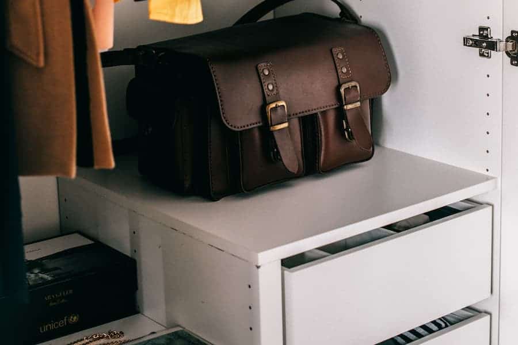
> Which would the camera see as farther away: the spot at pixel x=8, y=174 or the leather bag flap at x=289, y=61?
leather bag flap at x=289, y=61
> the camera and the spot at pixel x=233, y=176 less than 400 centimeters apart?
yes
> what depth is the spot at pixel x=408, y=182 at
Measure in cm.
214.6
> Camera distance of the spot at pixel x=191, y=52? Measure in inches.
80.3
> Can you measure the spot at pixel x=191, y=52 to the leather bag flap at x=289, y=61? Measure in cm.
16.0
